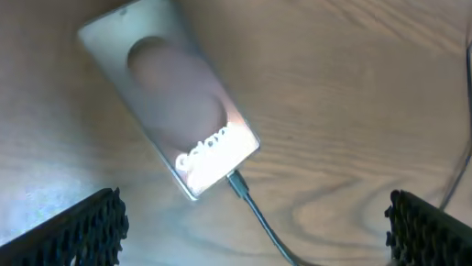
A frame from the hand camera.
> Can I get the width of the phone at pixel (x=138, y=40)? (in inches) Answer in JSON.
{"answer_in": 2.9}
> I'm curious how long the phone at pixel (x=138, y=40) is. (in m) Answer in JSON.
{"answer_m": 0.161}
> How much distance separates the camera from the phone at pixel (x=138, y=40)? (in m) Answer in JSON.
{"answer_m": 0.237}
